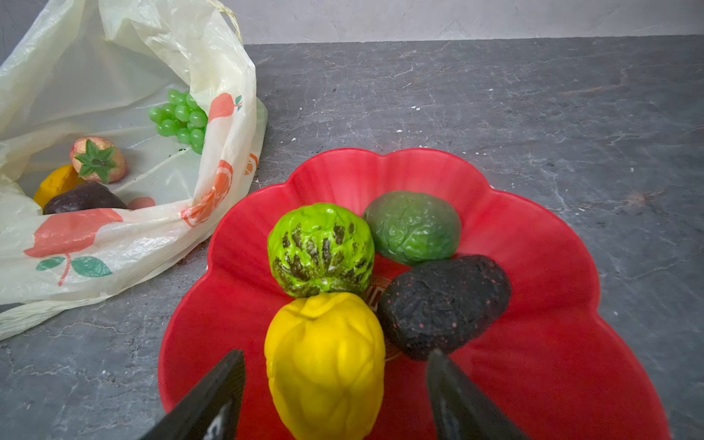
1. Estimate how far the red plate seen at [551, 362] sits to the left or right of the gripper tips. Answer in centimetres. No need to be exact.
right 12 centimetres
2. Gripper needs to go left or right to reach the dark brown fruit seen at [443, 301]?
right
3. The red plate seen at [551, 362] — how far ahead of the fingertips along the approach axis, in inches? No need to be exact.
1 inch
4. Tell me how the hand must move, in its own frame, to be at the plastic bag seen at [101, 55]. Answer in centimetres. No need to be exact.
left 25 centimetres, up 12 centimetres and forward 26 centimetres
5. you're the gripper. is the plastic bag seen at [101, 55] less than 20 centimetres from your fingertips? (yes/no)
no
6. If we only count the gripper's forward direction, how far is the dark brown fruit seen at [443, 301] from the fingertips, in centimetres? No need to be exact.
4 centimetres
